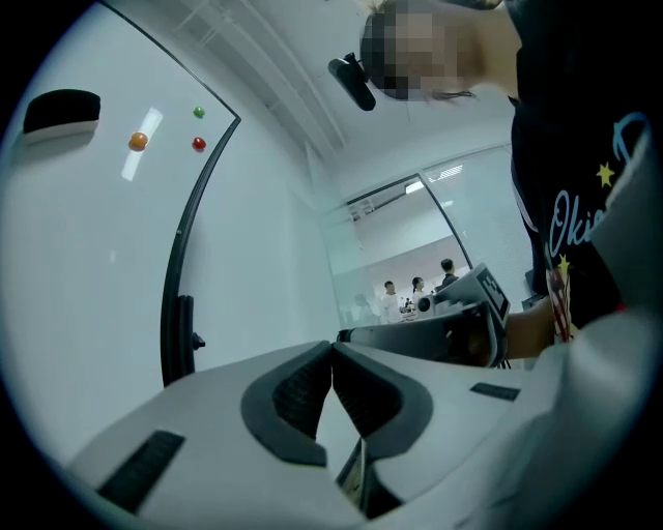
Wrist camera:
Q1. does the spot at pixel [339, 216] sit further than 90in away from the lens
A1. No

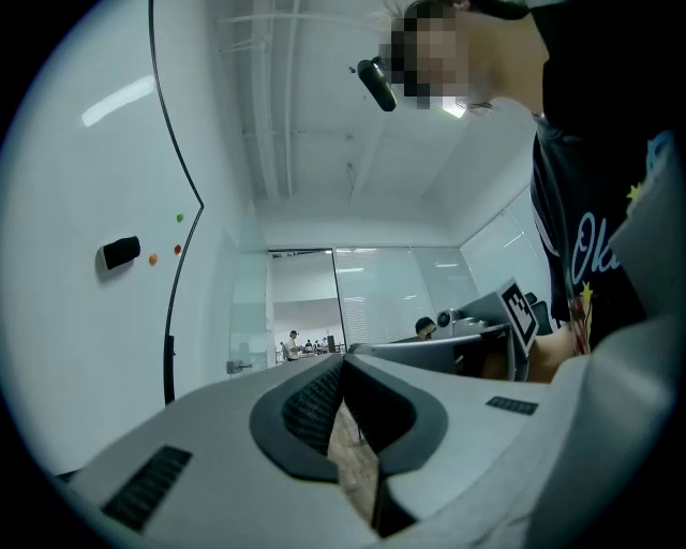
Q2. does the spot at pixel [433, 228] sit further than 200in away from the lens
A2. No

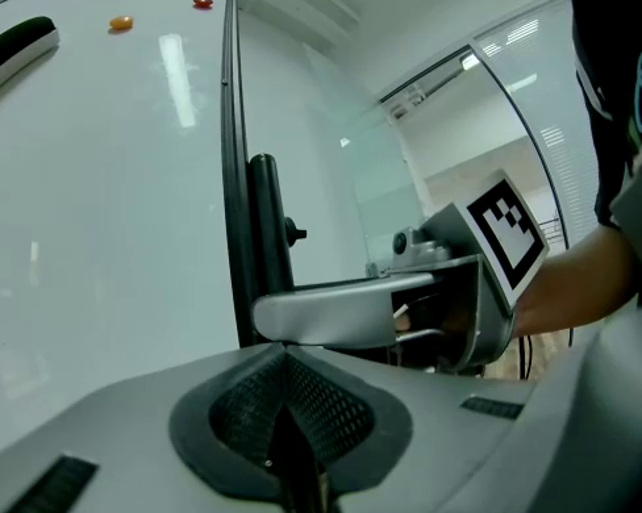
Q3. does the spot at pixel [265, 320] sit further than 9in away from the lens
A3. No

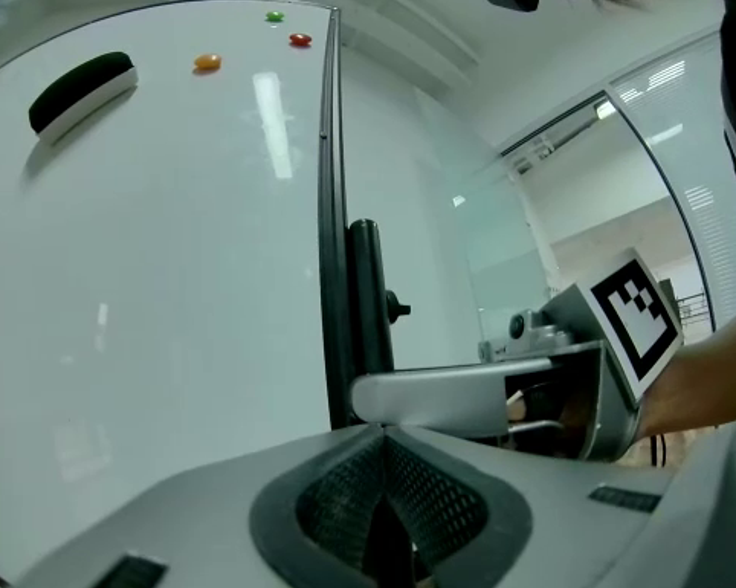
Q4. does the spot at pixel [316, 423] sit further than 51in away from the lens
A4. No

